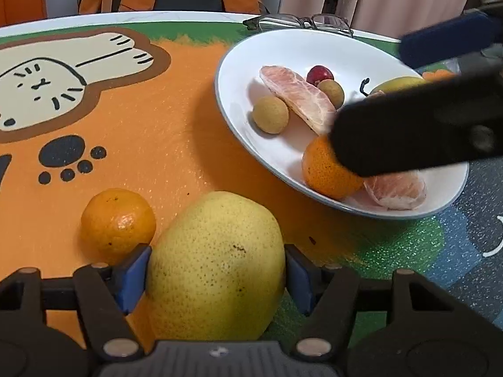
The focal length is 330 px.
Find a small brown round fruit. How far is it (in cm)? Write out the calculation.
Pixel: (271, 114)
Edge pixels: (257, 100), (284, 127)
Size in pixels = √((284 - 257)² + (127 - 100)²) = 38 px
True size ≈ 2.7 cm
Distance from the camera = focal length · true size / size in pixels = 330 · 2.7 / 38 = 23.4 cm
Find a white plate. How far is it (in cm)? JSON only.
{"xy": [352, 61], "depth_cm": 28.2}
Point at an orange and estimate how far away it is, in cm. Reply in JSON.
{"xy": [116, 220], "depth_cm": 15.7}
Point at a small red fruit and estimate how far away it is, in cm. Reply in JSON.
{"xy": [320, 73], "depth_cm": 25.7}
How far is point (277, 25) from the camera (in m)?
0.34
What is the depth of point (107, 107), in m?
0.26
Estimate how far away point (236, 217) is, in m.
0.13
